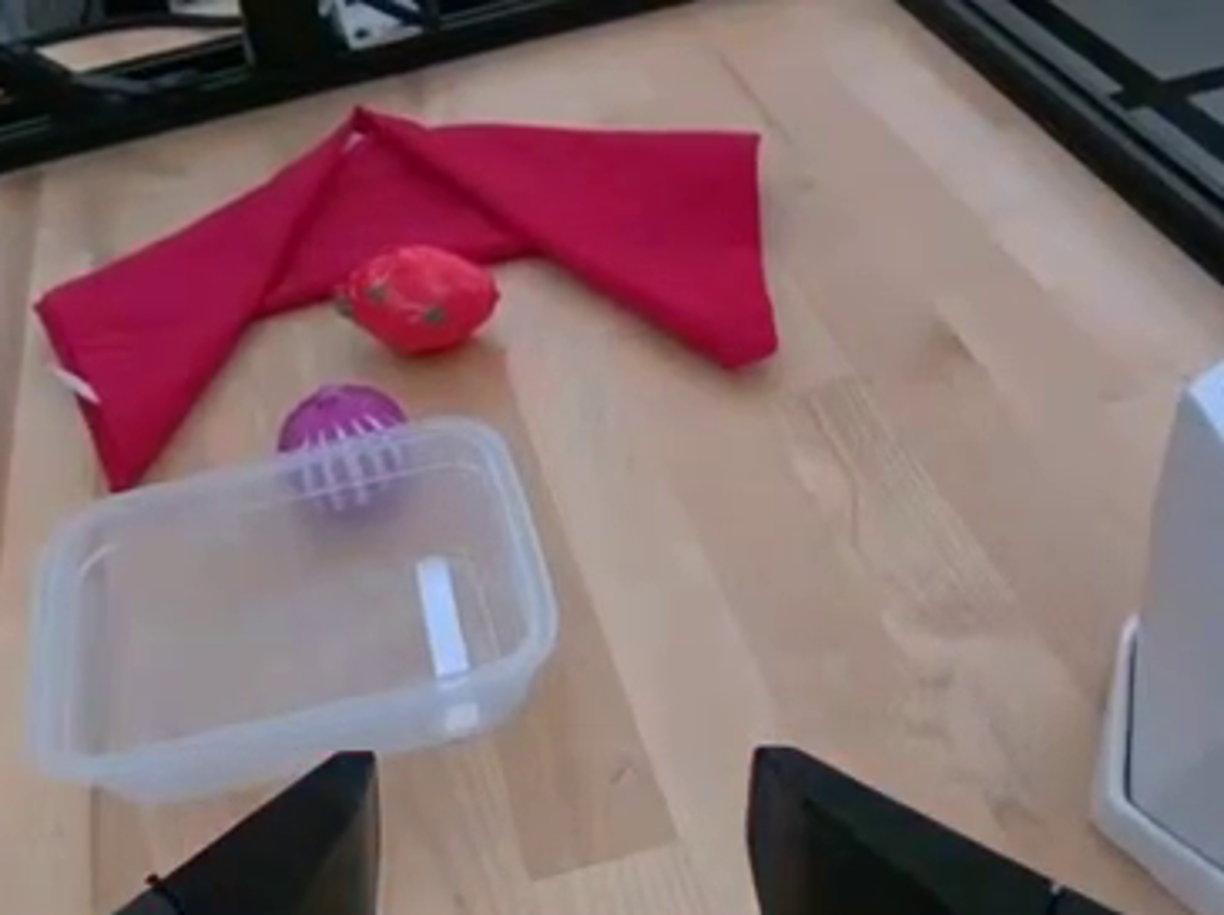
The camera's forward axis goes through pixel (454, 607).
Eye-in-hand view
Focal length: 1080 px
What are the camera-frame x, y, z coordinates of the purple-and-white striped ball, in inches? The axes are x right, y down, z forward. (-1.8, -3.0, 16.7)
